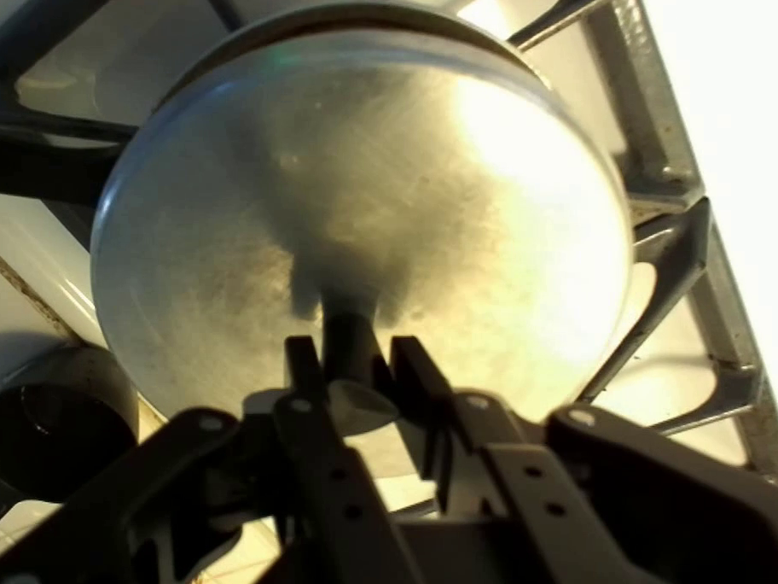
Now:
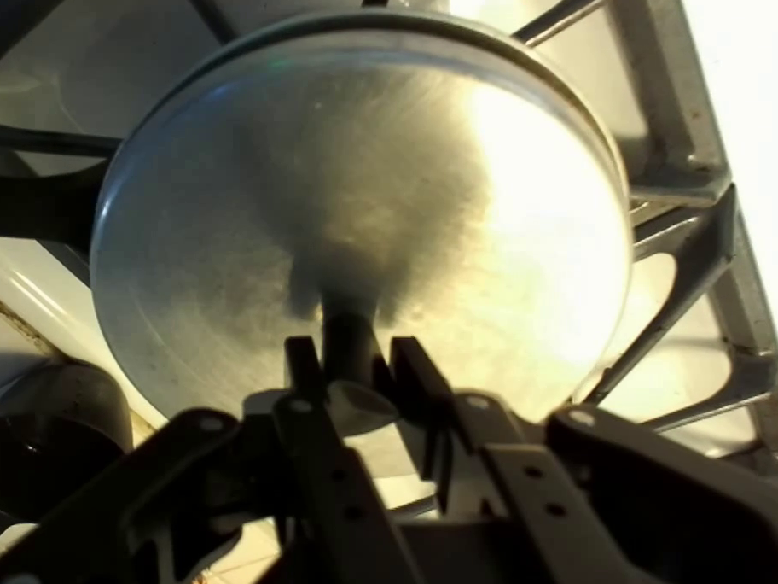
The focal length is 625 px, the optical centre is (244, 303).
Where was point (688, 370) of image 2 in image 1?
[675, 384]
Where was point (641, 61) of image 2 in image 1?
[616, 77]
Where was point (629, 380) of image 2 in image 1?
[618, 391]
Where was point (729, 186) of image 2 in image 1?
[701, 198]
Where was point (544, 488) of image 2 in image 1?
on the gripper
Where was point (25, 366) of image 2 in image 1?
[43, 348]
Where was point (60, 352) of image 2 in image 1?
[76, 335]
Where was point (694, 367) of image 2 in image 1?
[682, 382]
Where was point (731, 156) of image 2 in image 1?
[704, 170]
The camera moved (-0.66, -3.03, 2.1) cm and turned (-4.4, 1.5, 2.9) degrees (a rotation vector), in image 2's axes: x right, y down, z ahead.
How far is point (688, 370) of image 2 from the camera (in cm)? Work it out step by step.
In image 1: (675, 384)
Lens distortion: small
With the camera's turn undone = (675, 384) rotated by (4.4, -1.5, -2.9) degrees = (651, 314)
Parallax in y = 314 − 370 = -56 px
Pixels from centre = 314 − 303 = 11 px
Depth = (focal length × move down − pixels from centre × move ahead) ÷ parallax = (625 × (-3.03) − 11 × 2.1) ÷ (-56) = (-1893.75 − 23.1) ÷ (-56) = -1916.85 ÷ (-56) = 34.2 cm
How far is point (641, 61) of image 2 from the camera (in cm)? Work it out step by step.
In image 1: (616, 77)
Lens distortion: small
With the camera's turn undone = (616, 77) rotated by (4.4, -1.5, -2.9) degrees = (593, 6)
Parallax in y = 6 − 61 = -55 px
Pixels from centre = 6 − 303 = -297 px
Depth = (focal length × move down − pixels from centre × move ahead) ÷ parallax = (625 × (-3.03) − (-297) × 2.1) ÷ (-55) = (-1893.75 − (-623.7)) ÷ (-55) = -1270.05 ÷ (-55) = 23.1 cm
